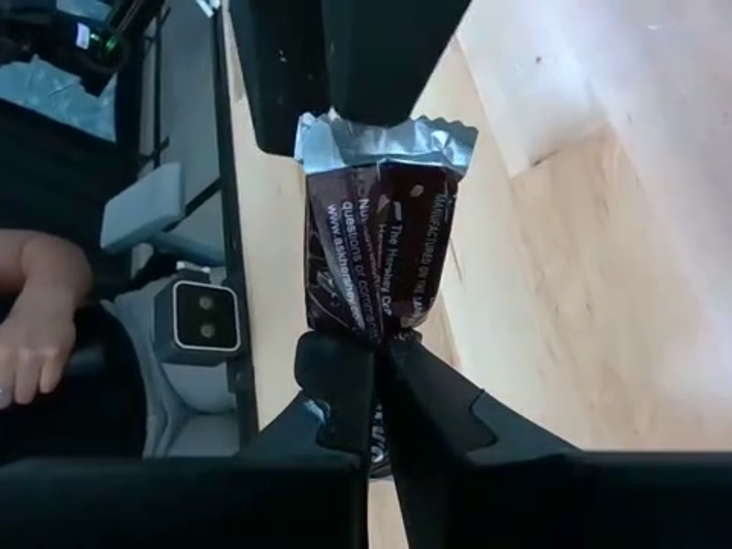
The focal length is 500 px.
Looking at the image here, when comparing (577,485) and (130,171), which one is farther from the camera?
(130,171)

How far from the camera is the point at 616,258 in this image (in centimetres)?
18.4

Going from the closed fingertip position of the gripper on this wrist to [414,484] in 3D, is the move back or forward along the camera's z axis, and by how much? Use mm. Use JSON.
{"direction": "back", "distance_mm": 31}

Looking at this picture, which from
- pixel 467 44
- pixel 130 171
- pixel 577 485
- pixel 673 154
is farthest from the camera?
pixel 130 171

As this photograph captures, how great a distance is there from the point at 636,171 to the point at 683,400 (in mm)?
81

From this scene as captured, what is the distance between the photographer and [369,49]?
7.0 cm

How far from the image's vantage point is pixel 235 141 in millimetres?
378

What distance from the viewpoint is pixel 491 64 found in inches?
9.27

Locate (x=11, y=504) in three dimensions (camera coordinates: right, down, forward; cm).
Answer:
(-2.5, 1.6, 3.4)

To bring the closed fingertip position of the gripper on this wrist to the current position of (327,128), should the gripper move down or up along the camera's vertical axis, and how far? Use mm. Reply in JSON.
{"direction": "up", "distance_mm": 43}

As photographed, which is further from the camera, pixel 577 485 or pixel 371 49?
pixel 371 49

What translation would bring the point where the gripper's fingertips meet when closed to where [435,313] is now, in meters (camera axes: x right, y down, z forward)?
(0.028, 0.000, 0.121)

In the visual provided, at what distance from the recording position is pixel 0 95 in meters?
2.100

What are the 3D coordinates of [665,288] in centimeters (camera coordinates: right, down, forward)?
(10.1, 0.5, 17.2)

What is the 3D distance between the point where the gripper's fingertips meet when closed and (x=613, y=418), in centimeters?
10.8

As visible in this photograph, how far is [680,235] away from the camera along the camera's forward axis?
0.566 ft

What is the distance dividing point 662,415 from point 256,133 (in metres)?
0.154

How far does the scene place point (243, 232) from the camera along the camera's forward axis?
34.6 centimetres

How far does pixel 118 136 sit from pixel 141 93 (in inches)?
17.23

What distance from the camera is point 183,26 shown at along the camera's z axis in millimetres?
2654

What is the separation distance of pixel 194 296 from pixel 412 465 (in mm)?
243

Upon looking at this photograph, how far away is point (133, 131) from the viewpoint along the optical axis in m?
2.661

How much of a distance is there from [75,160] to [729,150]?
263.9 centimetres

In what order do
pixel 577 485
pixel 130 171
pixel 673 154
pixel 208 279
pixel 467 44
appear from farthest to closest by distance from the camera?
1. pixel 130 171
2. pixel 208 279
3. pixel 467 44
4. pixel 673 154
5. pixel 577 485

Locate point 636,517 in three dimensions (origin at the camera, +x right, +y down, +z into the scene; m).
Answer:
(0.020, 0.018, 0.038)

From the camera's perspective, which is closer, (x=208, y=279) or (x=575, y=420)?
(x=575, y=420)

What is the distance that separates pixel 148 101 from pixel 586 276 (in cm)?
311.5
